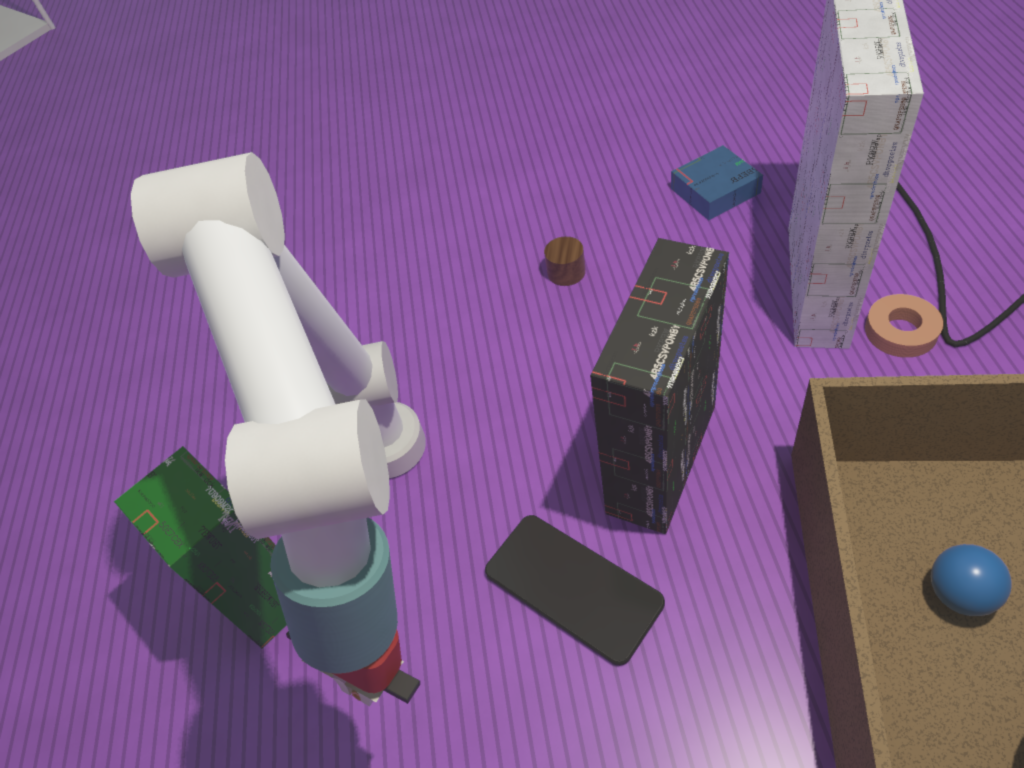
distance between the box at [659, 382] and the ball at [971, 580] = 11 inches
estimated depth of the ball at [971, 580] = 24 inches
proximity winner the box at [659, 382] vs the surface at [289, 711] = the box at [659, 382]
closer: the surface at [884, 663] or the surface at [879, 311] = the surface at [884, 663]
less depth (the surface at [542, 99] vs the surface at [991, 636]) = the surface at [991, 636]
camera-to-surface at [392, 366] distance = 30 inches
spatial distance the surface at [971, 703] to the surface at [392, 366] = 22 inches
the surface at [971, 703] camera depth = 24 inches
